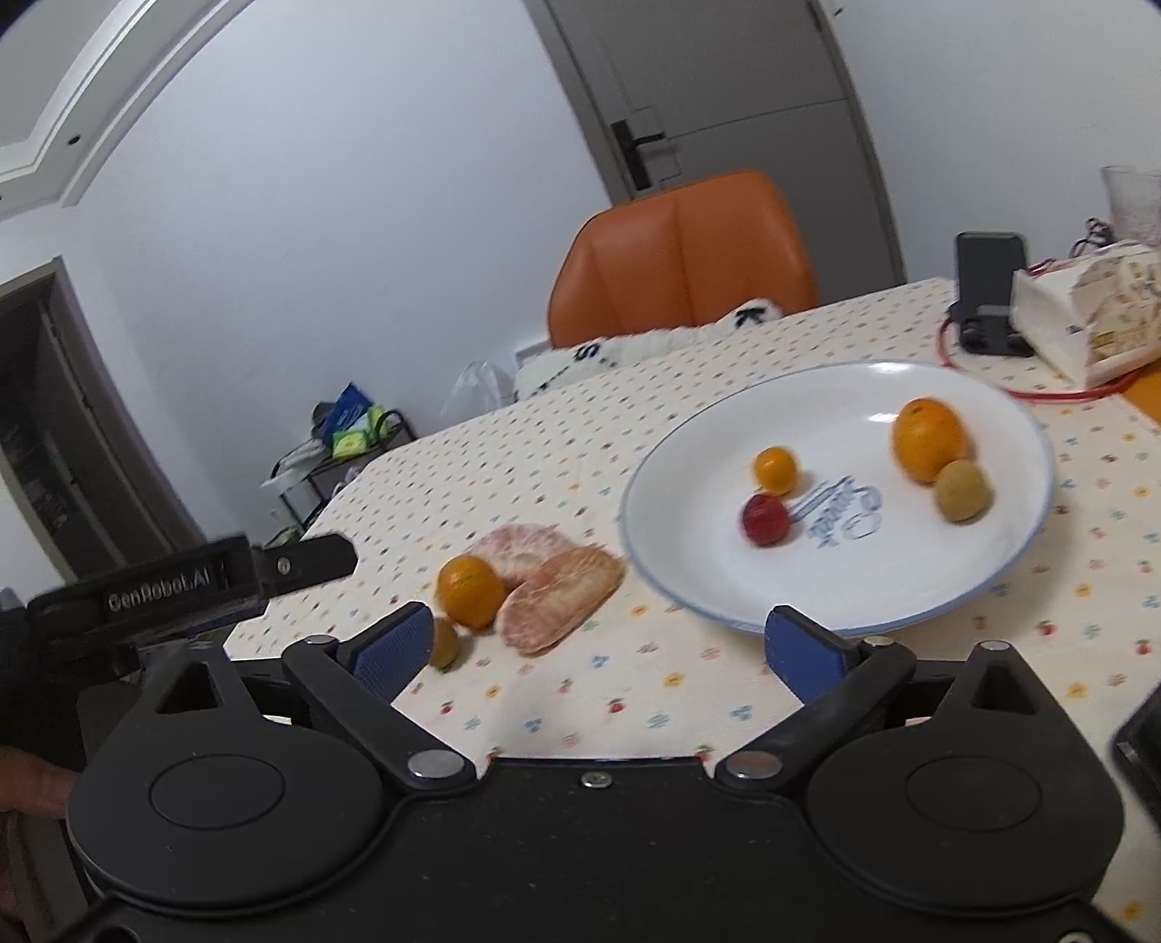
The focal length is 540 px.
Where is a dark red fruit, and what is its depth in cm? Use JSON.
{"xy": [763, 515], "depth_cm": 23.9}
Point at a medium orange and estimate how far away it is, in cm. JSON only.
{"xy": [929, 437], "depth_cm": 21.7}
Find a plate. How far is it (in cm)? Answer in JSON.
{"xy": [868, 561], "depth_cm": 21.1}
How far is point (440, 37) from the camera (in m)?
1.259
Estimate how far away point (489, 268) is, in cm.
167.5
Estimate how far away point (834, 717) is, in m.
0.066
